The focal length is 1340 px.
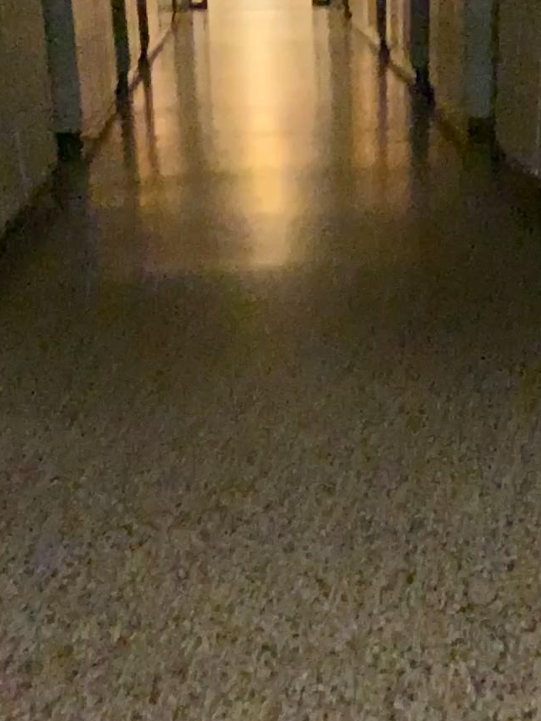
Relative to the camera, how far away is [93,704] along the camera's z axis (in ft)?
8.41

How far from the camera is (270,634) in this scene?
2794 mm

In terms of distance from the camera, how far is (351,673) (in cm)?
263

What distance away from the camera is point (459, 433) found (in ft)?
12.6

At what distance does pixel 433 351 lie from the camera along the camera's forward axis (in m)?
4.58

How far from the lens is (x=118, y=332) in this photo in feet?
16.3

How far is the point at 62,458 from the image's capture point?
3793mm

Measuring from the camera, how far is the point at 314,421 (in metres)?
4.00
